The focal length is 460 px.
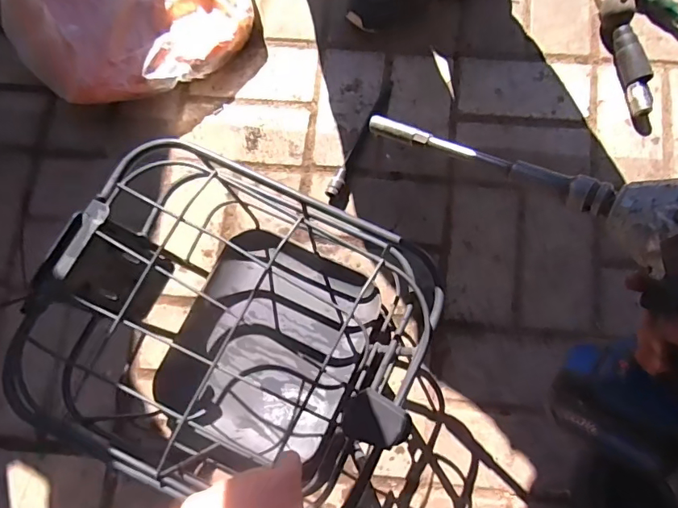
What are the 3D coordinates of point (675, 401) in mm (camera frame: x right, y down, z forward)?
(256, 112, 318)

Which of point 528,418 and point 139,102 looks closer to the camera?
point 528,418

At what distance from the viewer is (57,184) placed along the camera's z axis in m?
0.71

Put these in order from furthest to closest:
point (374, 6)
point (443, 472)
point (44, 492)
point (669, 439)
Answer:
1. point (374, 6)
2. point (44, 492)
3. point (443, 472)
4. point (669, 439)

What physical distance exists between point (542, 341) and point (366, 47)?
0.49 metres

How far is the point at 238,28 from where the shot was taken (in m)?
0.70

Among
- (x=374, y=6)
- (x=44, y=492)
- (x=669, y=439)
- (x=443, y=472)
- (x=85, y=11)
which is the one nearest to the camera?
(x=669, y=439)

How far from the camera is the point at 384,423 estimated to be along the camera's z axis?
0.40m

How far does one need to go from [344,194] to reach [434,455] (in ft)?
1.18

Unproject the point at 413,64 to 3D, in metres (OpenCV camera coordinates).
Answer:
(0.113, -0.275, 0.684)

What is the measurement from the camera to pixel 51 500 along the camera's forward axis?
59.4 centimetres

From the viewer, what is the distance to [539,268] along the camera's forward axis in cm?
58.9

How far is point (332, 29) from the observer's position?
2.352ft

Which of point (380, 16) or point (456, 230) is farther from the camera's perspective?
point (380, 16)

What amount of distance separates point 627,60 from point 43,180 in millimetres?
833

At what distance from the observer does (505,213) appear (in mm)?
610

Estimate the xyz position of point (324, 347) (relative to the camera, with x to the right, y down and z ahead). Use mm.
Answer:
(-16, 118, 578)

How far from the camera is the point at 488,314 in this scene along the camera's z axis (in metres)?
0.58

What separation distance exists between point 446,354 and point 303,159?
334 millimetres

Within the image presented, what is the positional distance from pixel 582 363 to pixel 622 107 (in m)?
0.42

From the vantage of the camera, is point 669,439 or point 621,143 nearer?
point 669,439

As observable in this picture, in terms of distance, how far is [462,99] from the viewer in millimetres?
660

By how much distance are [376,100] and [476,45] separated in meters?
0.17
